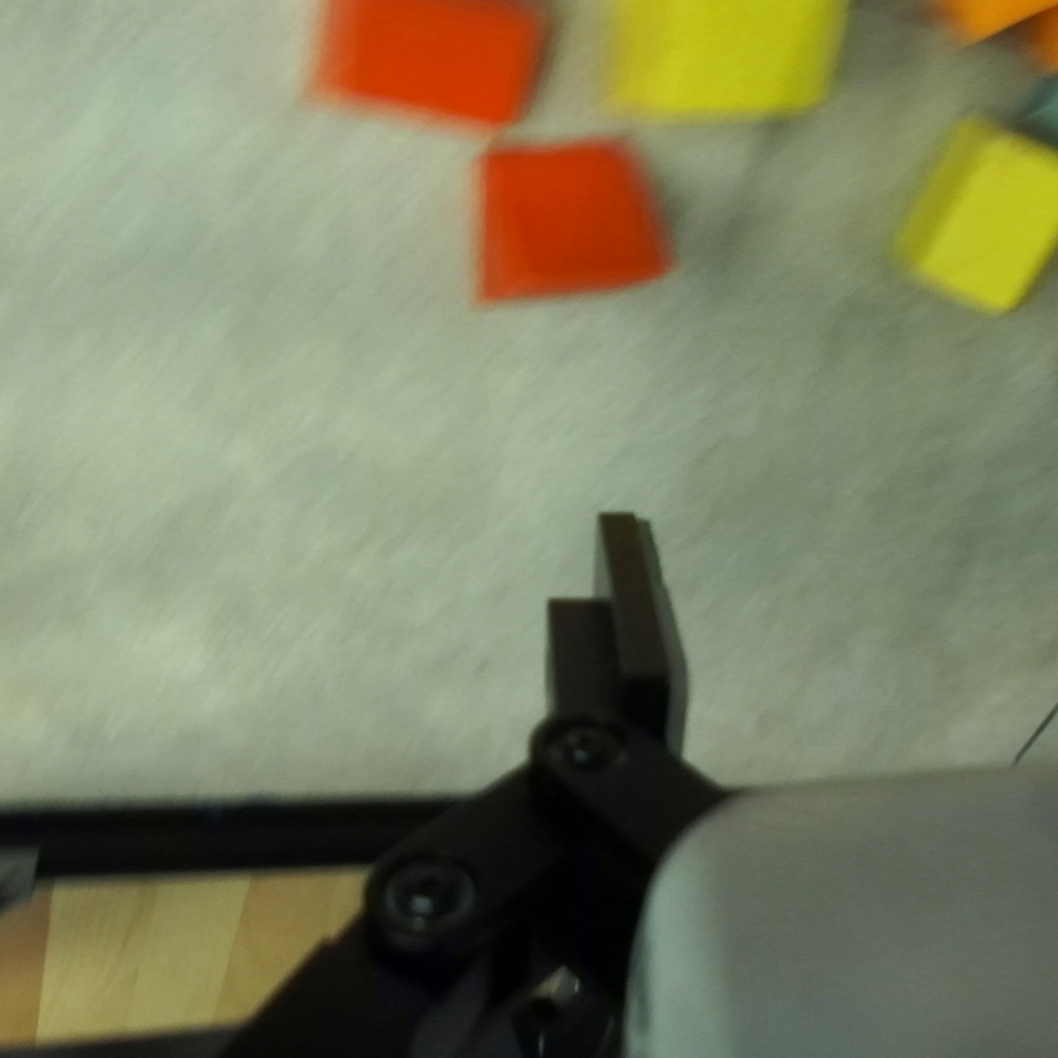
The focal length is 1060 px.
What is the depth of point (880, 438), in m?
0.358
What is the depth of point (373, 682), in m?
0.365
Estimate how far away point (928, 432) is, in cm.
36.2
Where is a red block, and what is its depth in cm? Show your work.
Location: (572, 220)
Endpoints: (480, 224), (656, 210)
Span in the image = √((656 - 480)² + (224 - 210)²) = 177 px
Real span ≈ 4.3 cm
Depth = focal length × real span / span in the image = 1060 × 4.3 / 177 = 25.8 cm
